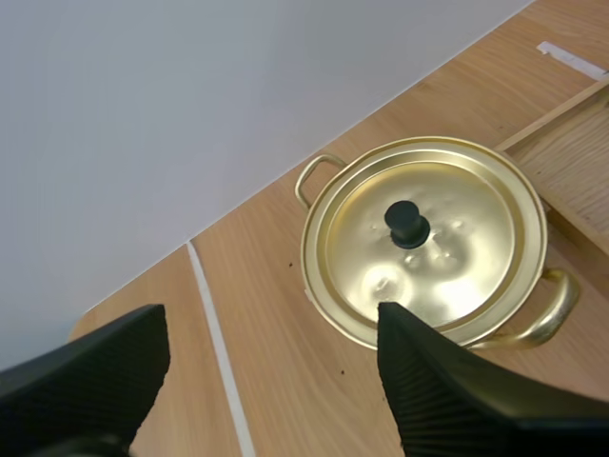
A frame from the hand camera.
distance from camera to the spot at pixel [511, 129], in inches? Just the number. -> 13.9
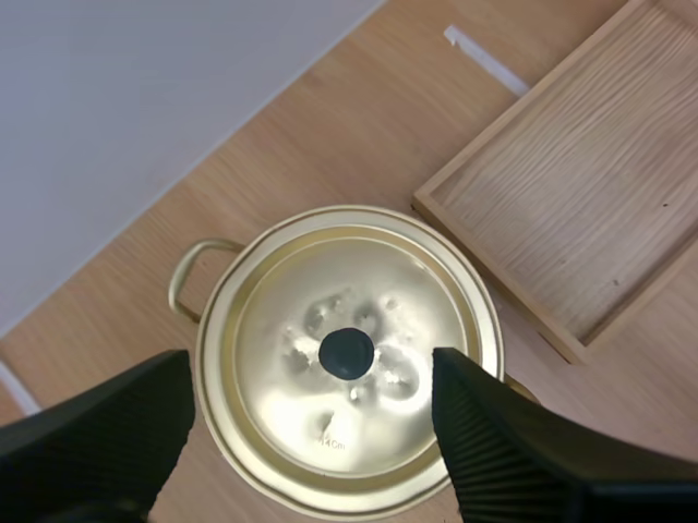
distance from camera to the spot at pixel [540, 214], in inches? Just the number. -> 12.2
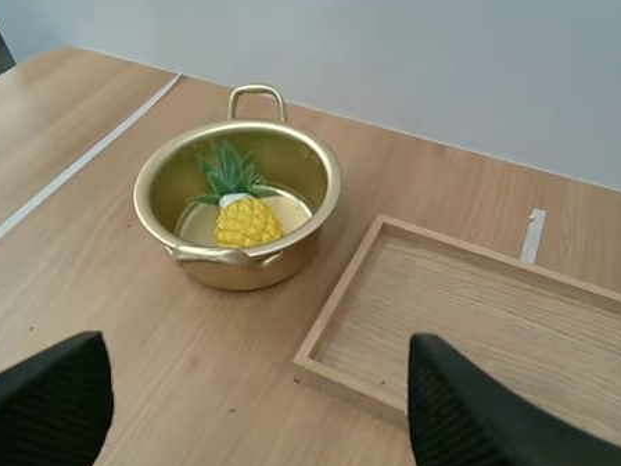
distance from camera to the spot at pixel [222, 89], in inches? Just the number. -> 25.9
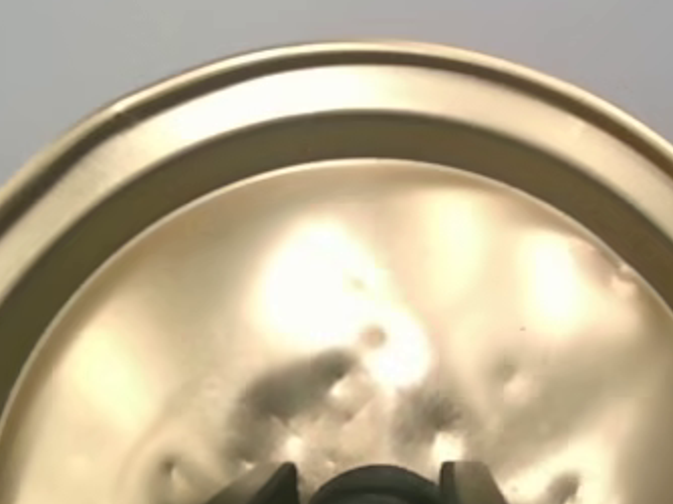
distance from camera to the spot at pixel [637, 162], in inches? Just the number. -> 5.3
